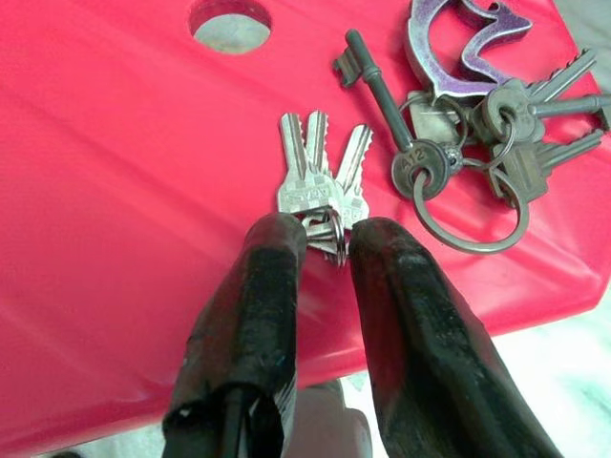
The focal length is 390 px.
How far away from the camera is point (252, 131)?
13.0cm

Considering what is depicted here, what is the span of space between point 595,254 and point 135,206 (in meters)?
0.14

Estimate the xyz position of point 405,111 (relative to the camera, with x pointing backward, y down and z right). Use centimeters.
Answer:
(-13.1, -3.8, 3.5)

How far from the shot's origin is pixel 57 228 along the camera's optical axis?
0.12 meters

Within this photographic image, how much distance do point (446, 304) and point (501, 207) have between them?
77 mm

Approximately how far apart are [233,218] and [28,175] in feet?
0.22

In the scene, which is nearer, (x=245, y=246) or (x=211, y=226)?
(x=245, y=246)

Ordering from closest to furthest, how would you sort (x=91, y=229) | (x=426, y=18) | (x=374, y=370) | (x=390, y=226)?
(x=374, y=370) → (x=390, y=226) → (x=91, y=229) → (x=426, y=18)

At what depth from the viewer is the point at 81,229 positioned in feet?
0.39

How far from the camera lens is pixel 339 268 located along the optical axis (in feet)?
0.38

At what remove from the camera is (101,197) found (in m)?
0.12

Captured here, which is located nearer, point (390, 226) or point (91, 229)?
point (390, 226)

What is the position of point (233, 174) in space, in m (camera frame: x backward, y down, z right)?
(-0.125, -0.015, -0.023)

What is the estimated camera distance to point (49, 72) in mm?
137

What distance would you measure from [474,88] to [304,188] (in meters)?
0.07

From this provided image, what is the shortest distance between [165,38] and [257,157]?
0.06 metres

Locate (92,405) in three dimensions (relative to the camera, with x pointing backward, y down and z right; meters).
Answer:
(-0.103, 0.049, -0.056)

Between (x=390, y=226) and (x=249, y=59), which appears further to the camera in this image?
(x=249, y=59)

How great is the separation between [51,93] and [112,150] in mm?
32

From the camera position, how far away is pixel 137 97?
13.4 cm

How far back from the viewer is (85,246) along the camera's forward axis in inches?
4.59

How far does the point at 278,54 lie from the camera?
0.14 metres

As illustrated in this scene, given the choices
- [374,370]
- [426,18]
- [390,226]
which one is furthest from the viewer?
[426,18]
